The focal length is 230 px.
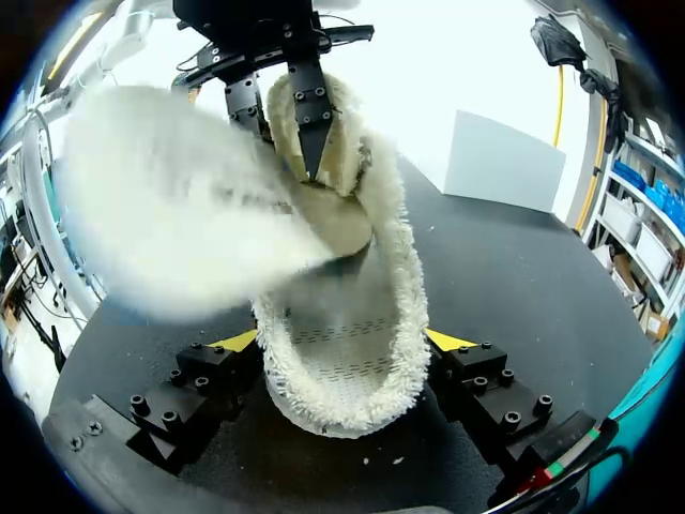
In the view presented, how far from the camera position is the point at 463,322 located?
0.438 ft

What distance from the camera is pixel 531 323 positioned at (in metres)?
0.125

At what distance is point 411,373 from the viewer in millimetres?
70

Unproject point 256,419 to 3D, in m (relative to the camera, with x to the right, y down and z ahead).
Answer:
(-0.043, 0.080, 0.083)

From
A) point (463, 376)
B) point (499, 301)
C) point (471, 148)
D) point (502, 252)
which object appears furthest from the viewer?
point (471, 148)

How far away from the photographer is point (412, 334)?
7.9 centimetres

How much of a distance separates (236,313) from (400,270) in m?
0.110

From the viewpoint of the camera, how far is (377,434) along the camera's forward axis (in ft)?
0.263

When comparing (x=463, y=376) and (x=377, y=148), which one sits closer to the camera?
(x=463, y=376)

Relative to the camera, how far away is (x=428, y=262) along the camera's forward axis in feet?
0.610

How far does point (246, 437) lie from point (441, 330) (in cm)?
12.8

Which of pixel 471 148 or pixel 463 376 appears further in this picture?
pixel 471 148

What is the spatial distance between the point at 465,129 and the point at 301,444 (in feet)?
1.270

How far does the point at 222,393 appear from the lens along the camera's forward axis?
6.0 cm

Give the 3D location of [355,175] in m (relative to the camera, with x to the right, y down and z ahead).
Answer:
(0.007, -0.045, 0.124)

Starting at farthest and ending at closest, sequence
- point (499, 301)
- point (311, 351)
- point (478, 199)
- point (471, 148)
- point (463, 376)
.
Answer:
point (478, 199) > point (471, 148) > point (499, 301) > point (311, 351) > point (463, 376)

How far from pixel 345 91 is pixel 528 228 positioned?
32.0 centimetres

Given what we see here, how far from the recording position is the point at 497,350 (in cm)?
6.7

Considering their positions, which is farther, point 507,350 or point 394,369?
point 507,350

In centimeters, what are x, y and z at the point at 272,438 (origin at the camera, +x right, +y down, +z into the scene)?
(-3.3, 8.5, 7.5)

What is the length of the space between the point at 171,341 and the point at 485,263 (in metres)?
0.265

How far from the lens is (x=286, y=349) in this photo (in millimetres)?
81

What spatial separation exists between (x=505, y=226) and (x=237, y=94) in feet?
1.093
